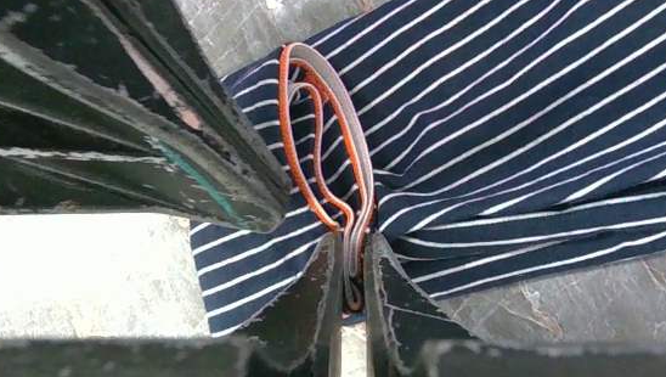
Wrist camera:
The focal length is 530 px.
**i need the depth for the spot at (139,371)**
Close to 34 millimeters.

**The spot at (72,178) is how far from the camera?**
The depth is 115 millimeters.

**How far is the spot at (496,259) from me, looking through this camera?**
Around 147 millimeters.

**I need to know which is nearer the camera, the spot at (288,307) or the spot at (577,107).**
Should be the spot at (288,307).

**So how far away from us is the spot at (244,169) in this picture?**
Roughly 112 millimeters from the viewpoint.

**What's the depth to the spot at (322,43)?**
The camera is 169 millimeters from the spot at (322,43).

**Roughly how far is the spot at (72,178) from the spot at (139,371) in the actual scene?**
approx 93 millimeters

